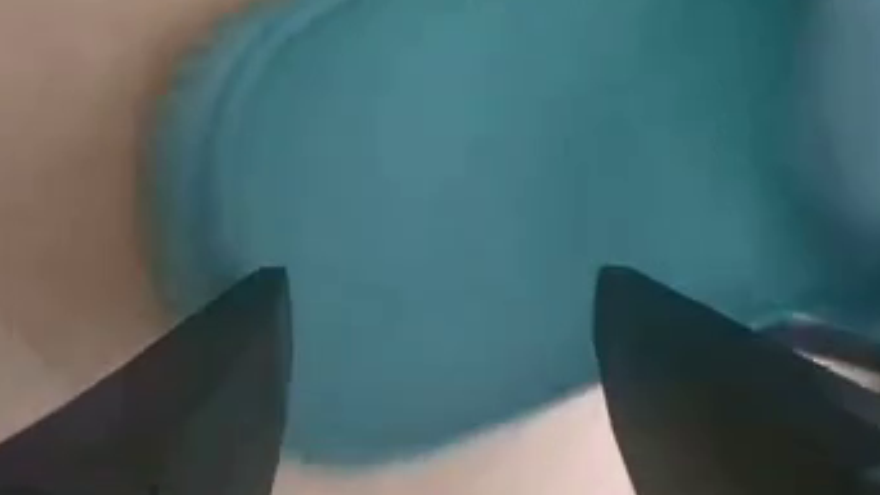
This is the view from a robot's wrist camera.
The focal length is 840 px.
Question: distance gripper fingertips→the outer teal slide seen at (x=640, y=124) (mm)?
Answer: About 79 millimeters

